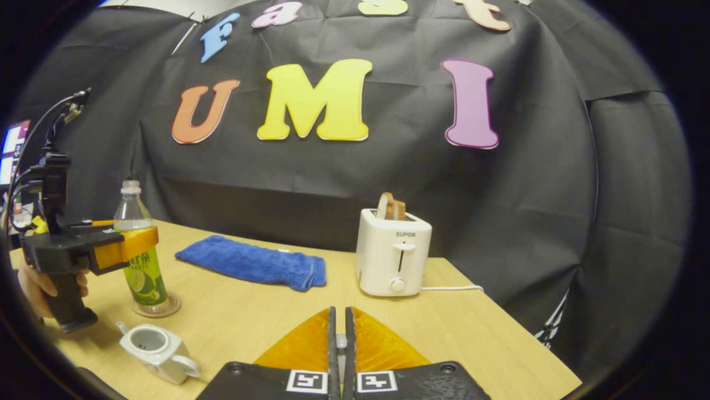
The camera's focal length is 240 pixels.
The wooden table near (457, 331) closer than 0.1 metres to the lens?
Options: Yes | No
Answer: No
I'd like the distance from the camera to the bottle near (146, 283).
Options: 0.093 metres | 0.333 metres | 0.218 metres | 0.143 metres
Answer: 0.218 metres
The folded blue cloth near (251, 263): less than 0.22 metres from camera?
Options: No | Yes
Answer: No
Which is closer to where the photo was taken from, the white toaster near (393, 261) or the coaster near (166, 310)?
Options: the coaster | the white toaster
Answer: the coaster
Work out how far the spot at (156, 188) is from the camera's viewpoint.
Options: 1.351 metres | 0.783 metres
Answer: 0.783 metres
